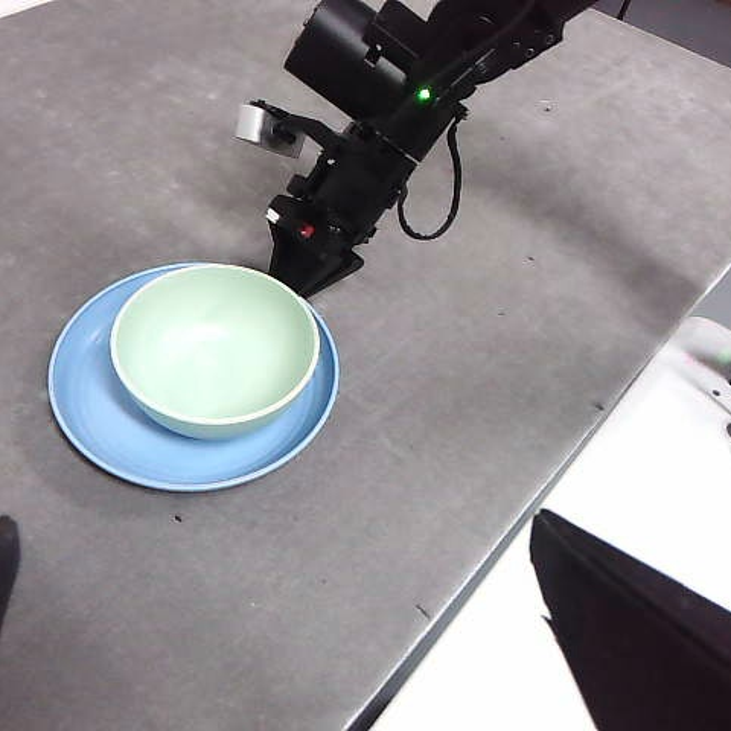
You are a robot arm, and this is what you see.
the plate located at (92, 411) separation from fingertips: 15 in.
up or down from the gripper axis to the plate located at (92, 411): Down.
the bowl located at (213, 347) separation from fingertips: 16 in.
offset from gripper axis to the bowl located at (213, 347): 2 in to the left / 4 in down.
